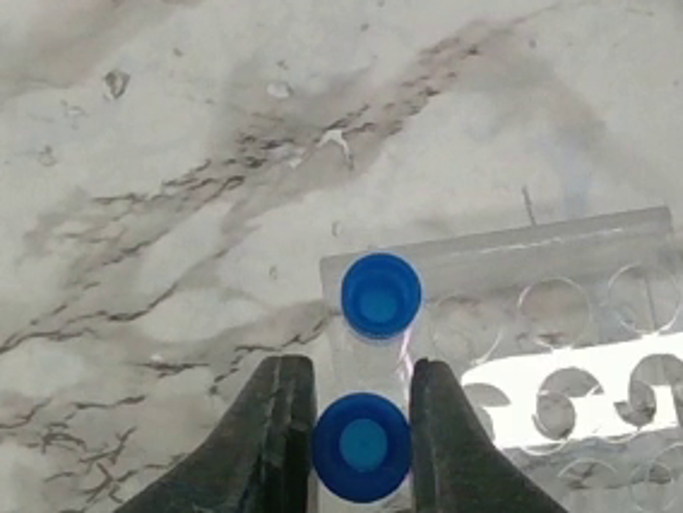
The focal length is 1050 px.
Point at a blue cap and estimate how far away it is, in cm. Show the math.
Position in the image: (378, 287)
Edges: (381, 254), (381, 338)
Size in pixels = 338 - 254 = 84 px
Actual size ≈ 1.3 cm
Distance from the camera = focal length × actual size / size in pixels = 1050 × 1.3 / 84 = 16.2 cm
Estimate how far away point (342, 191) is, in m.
0.257
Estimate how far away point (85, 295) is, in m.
0.251
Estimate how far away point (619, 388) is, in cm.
24.6
